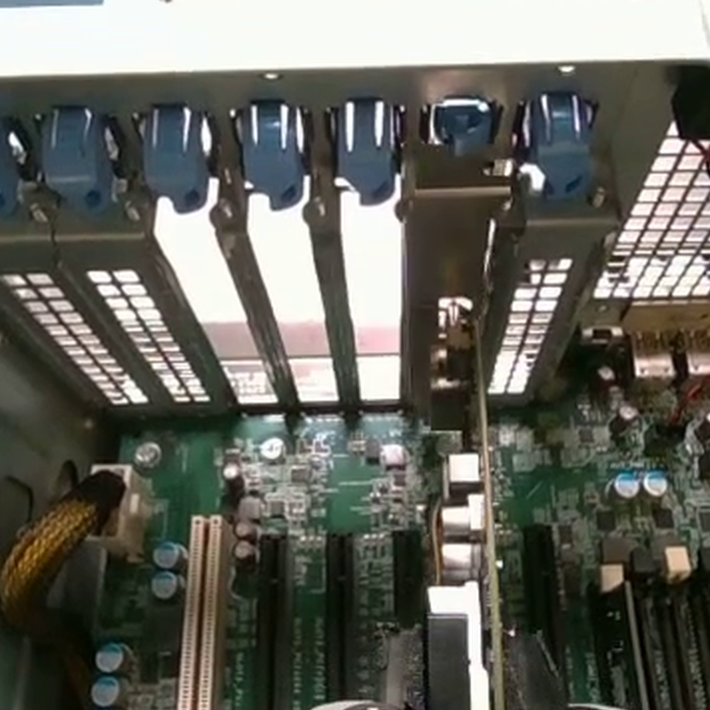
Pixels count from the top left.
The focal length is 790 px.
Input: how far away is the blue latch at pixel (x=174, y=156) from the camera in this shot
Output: 0.16 meters
